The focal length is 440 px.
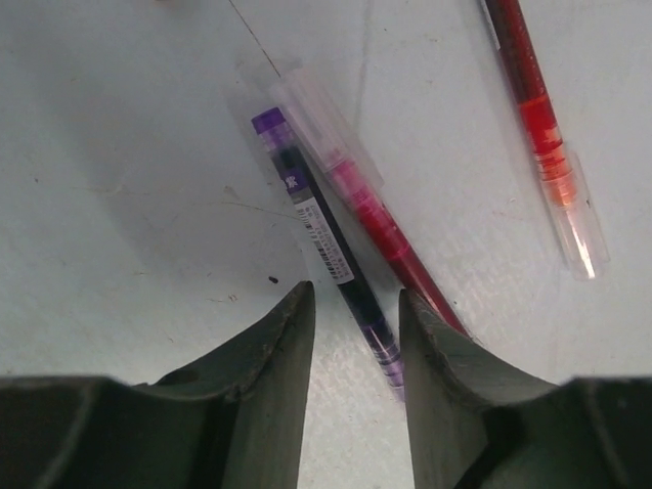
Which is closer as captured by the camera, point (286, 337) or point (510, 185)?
point (286, 337)

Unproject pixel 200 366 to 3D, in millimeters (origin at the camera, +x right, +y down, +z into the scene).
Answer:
(-24, 23, 85)

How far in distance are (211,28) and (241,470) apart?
119 mm

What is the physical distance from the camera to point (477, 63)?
0.135 m

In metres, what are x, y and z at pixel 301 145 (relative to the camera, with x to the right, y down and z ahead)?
(-0.007, -0.031, 0.139)

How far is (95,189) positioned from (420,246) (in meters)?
0.106

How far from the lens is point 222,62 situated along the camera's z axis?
13.4cm

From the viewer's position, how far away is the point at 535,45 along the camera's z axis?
13.4 centimetres

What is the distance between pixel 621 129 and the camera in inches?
5.58

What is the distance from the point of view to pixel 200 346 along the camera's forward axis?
15.8cm

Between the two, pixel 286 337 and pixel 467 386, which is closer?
pixel 467 386

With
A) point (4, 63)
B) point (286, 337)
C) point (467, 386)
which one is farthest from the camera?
point (4, 63)

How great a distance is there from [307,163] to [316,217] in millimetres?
17

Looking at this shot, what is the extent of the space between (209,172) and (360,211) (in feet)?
0.163

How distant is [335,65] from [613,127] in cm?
9.6

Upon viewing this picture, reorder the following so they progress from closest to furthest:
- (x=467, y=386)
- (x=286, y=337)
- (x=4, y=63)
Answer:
(x=467, y=386)
(x=286, y=337)
(x=4, y=63)

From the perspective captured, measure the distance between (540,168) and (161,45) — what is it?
0.408ft

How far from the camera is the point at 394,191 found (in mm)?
146

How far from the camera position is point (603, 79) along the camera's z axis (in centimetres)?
13.7

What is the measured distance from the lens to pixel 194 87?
0.445 feet

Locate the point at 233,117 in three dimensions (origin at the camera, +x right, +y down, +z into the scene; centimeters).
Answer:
(-2.8, -3.9, 13.8)

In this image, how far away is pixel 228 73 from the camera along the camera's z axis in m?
0.135

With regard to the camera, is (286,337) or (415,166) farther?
(415,166)
